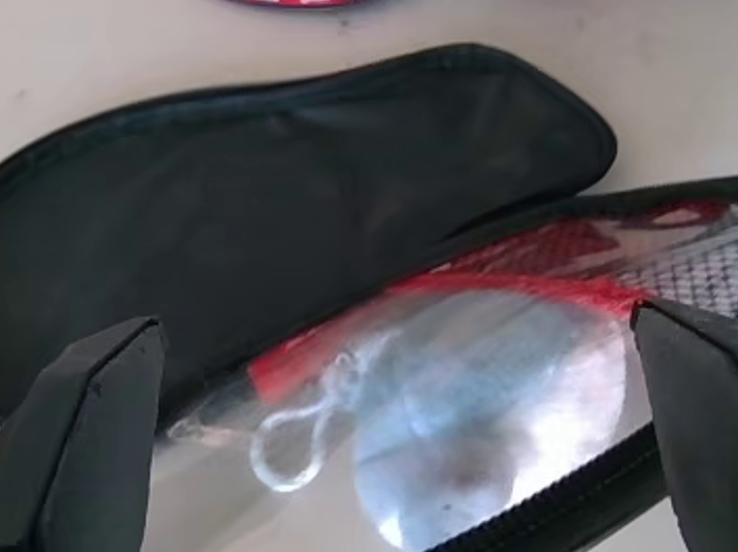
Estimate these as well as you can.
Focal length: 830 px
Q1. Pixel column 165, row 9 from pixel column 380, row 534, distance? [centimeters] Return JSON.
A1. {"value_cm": 30.7}

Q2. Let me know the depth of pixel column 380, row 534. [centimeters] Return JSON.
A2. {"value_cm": 25.6}

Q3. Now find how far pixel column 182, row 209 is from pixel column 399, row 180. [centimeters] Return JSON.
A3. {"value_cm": 9.0}

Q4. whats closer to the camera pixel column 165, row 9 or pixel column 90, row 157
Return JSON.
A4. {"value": "pixel column 90, row 157"}

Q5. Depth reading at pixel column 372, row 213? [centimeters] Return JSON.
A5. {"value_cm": 33.3}

